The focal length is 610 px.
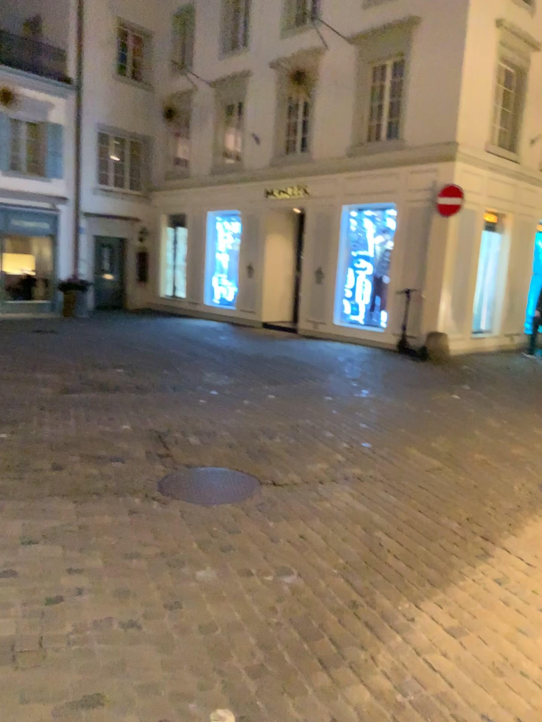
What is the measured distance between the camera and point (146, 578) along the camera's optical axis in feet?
9.55

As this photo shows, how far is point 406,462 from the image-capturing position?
4930 mm

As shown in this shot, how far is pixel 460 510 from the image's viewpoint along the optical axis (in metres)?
3.97

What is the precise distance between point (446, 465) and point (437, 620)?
232 cm

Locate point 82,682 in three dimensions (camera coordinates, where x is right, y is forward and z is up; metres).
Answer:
(-0.67, 2.17, -1.18)

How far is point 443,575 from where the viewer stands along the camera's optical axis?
10.1 feet

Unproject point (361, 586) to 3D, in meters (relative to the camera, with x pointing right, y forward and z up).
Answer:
(0.44, 2.94, -1.14)

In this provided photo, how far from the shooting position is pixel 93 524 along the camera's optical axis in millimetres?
3506

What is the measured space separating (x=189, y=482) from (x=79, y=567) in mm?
1397

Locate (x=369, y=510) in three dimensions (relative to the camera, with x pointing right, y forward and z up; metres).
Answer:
(0.65, 3.94, -1.03)

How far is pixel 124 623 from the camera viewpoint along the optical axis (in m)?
2.53

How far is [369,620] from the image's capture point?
2.65 metres

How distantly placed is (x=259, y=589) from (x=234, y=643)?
446 mm

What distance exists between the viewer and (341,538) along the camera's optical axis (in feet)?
11.5

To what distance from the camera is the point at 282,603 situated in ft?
9.00

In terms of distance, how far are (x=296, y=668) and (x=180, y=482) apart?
7.13 feet
